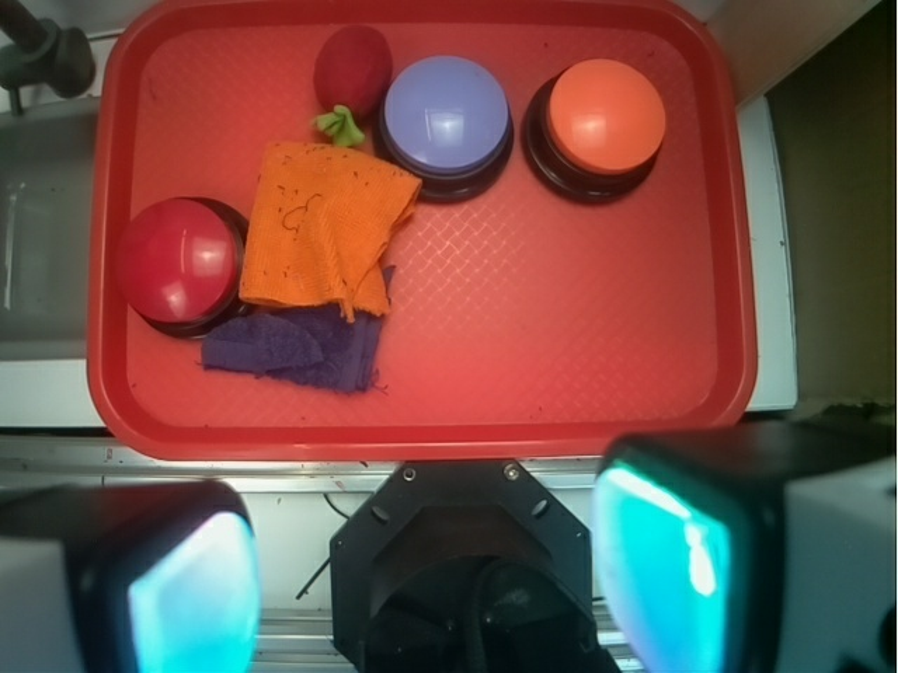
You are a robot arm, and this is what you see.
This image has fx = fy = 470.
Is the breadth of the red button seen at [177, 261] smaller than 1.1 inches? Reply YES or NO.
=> NO
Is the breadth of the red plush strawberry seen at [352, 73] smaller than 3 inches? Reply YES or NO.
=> YES
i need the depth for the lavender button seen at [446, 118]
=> 10.0 inches
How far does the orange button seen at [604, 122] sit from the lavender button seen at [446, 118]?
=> 3.4 inches
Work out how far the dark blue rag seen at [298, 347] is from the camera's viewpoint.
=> 10.2 inches
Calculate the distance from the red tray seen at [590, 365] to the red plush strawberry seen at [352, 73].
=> 8.6 inches
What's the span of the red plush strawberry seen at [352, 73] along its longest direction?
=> 2.6 inches
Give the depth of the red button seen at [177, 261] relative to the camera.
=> 9.7 inches
